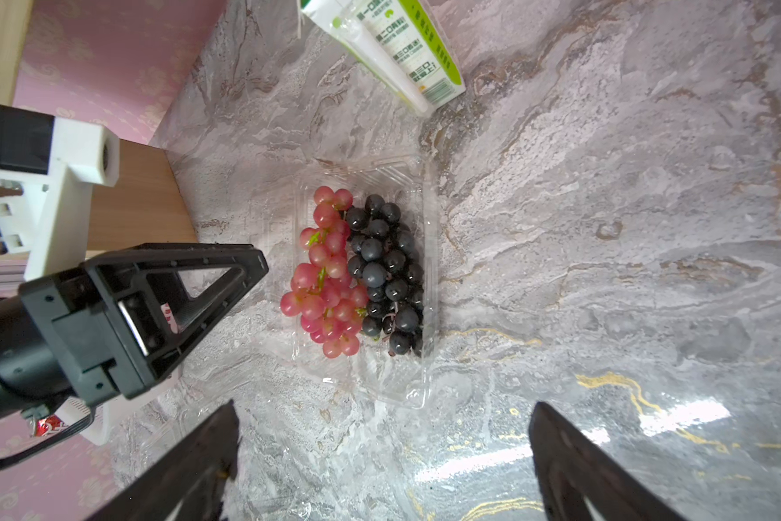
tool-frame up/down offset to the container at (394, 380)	Down 13.8 cm.
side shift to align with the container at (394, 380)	Right 1.3 cm.
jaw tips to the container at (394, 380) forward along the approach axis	13.7 cm.
